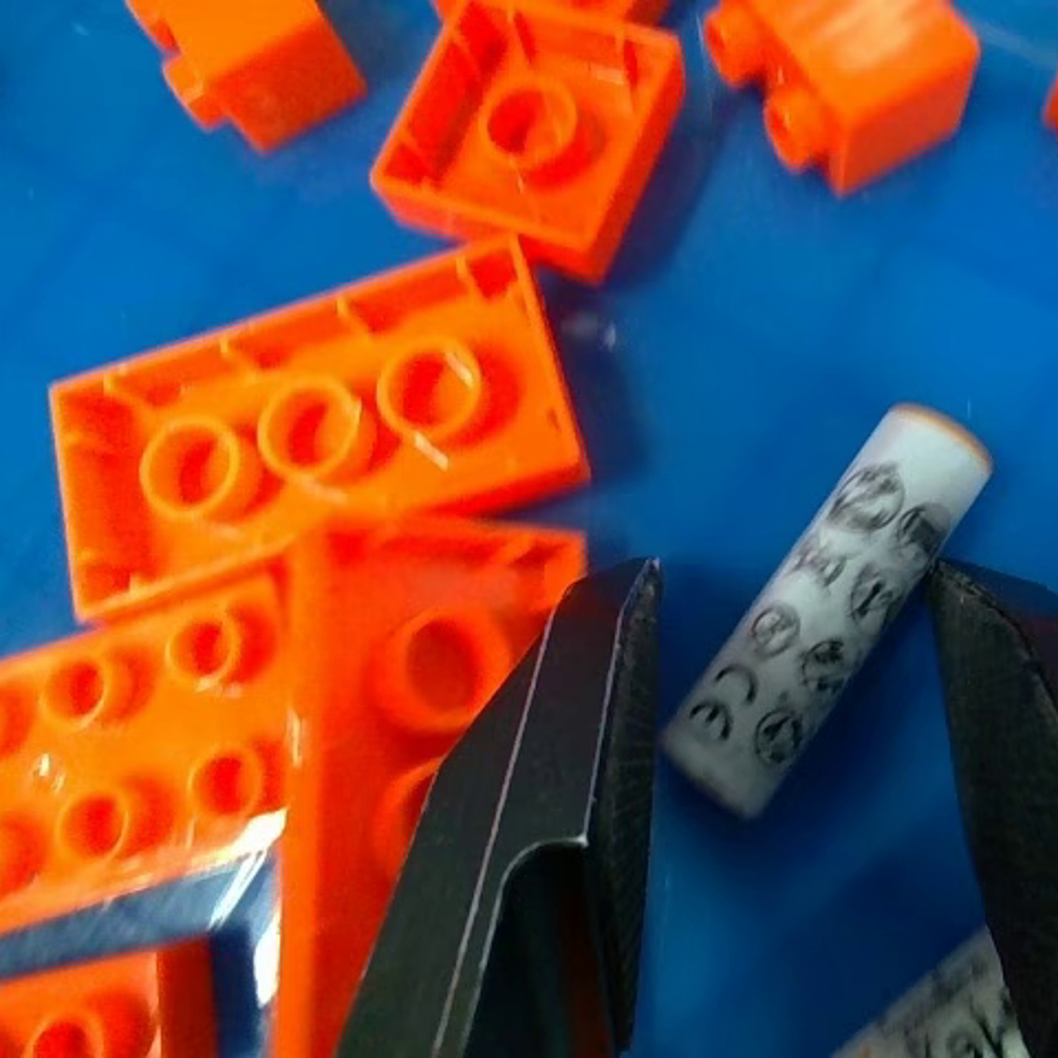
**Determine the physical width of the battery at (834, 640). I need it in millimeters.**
14 mm.

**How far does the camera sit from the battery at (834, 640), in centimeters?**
9.7 cm.

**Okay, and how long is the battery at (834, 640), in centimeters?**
5.2 cm.

